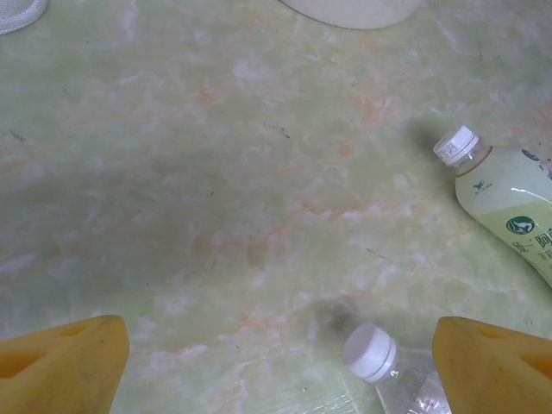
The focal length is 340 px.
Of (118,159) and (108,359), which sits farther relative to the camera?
(118,159)

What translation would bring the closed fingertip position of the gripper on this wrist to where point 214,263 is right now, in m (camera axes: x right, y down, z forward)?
(-0.044, 0.010, 0.140)

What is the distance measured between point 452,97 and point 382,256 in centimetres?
18.4

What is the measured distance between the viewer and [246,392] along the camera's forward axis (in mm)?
218

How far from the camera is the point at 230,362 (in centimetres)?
22.1

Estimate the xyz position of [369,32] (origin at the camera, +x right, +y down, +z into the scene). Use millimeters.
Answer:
(91, -170, 329)

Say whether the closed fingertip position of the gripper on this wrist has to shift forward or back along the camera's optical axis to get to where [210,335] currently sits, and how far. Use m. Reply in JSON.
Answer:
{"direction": "forward", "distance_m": 0.127}

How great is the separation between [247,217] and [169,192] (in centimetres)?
5.8

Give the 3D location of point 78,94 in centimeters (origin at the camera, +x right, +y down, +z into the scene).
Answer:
(-14.5, -8.2, 24.5)

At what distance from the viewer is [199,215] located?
0.242 m

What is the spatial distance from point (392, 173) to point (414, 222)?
4.5cm

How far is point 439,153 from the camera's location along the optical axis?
0.273m

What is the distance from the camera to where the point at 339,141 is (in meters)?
0.287

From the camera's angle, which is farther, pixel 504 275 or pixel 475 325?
pixel 504 275

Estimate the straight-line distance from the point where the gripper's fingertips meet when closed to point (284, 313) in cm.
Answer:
14.9

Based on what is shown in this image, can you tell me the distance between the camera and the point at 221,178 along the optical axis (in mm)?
253

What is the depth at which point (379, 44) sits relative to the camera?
12.91 inches

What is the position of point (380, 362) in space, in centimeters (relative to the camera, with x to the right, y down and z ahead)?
(6.2, 9.2, 19.8)

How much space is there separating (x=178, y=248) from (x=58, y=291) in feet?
0.250

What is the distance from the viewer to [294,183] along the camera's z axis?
266 mm

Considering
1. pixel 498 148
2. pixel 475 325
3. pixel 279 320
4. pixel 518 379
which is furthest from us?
pixel 498 148

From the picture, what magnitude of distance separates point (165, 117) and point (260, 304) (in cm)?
15.5

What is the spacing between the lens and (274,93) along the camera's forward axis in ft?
0.933

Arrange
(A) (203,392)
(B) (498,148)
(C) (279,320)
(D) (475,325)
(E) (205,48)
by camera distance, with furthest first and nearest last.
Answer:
1. (E) (205,48)
2. (B) (498,148)
3. (C) (279,320)
4. (A) (203,392)
5. (D) (475,325)

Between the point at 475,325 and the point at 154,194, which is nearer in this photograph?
the point at 475,325

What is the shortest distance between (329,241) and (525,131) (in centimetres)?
25.1

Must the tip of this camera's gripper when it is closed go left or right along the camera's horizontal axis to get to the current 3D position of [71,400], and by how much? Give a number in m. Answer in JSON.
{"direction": "left", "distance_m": 0.044}
